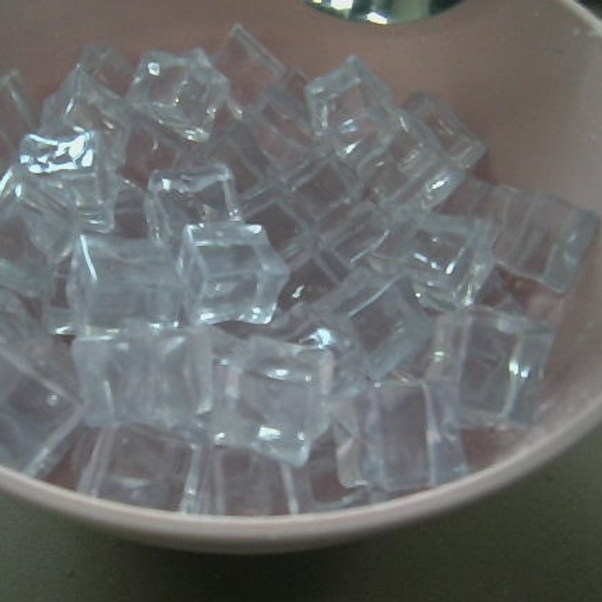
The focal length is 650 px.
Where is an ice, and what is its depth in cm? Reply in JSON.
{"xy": [232, 273], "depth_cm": 17.0}
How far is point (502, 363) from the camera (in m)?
0.149
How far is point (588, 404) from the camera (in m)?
0.113
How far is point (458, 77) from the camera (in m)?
0.214
